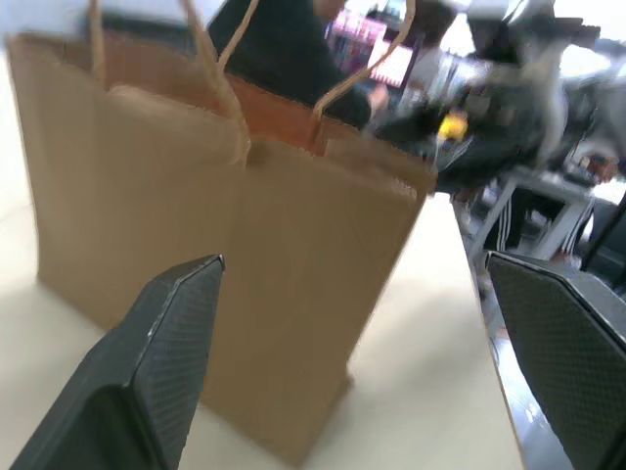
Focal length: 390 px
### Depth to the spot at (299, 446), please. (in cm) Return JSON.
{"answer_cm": 19.8}

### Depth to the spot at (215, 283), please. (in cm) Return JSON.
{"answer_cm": 9.6}

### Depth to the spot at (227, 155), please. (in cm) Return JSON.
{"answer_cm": 14.2}

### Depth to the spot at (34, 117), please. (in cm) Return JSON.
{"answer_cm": 19.1}

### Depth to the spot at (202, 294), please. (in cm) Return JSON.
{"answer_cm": 8.3}

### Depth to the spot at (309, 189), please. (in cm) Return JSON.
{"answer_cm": 14.1}

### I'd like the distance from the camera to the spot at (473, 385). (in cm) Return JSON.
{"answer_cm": 30.2}

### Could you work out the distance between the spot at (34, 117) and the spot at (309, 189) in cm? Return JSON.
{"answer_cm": 15.3}

